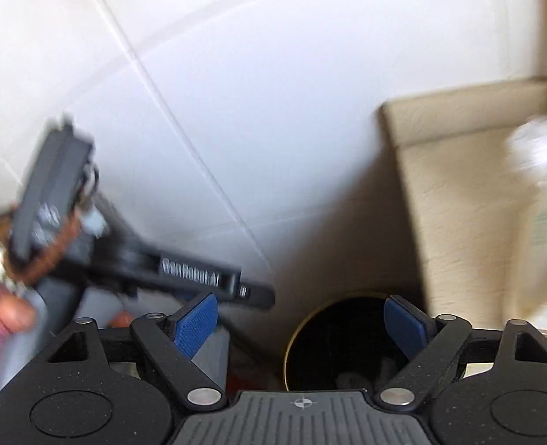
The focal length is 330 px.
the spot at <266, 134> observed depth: 31.0 cm
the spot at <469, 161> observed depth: 23.7 cm
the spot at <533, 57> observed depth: 19.4 cm
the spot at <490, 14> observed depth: 18.1 cm
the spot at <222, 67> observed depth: 26.0 cm
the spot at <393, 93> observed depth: 25.7 cm
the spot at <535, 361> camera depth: 5.9 cm
